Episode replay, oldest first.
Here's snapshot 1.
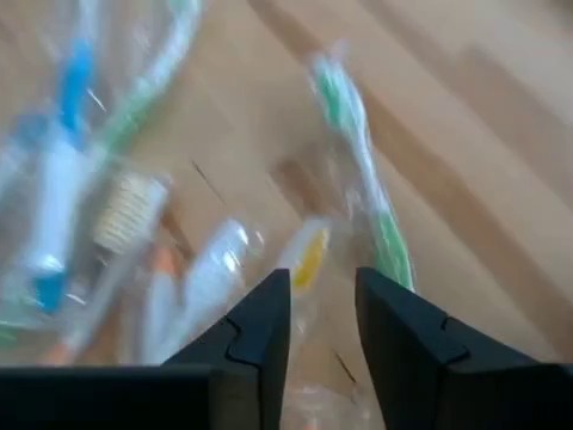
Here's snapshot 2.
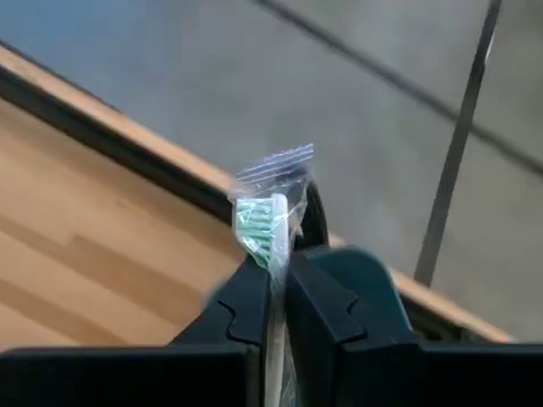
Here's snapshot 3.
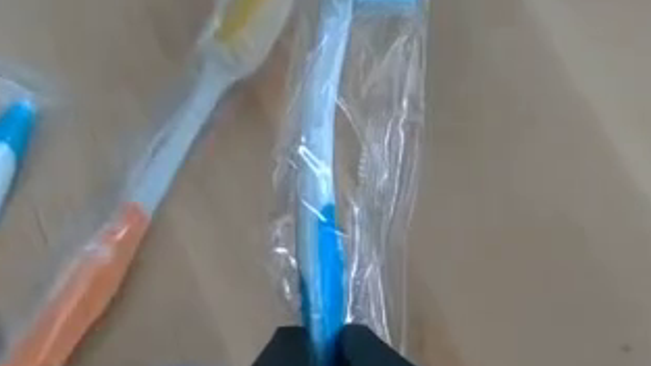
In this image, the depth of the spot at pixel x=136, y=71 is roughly 5.9 inches.
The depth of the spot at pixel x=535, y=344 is 5.1 inches.
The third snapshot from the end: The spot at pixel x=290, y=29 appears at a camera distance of 7.3 inches.
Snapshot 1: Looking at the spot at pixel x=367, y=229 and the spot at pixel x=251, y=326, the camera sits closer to the spot at pixel x=251, y=326.
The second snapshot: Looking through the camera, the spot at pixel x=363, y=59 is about 68.8 inches away.
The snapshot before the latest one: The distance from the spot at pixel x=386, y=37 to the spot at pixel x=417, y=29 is 9.4 inches.
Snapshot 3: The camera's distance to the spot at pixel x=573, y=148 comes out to 5.5 inches.
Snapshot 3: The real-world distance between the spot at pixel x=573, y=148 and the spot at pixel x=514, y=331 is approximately 1.5 inches.
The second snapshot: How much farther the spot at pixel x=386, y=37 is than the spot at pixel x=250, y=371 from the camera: 71.8 inches.
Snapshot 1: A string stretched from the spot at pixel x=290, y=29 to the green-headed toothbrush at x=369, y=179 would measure 3.4 inches.
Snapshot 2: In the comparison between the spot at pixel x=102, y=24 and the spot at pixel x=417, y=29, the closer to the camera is the spot at pixel x=102, y=24.
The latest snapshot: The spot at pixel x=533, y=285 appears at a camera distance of 5.2 inches.
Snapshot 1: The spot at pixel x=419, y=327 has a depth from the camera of 2.7 inches.
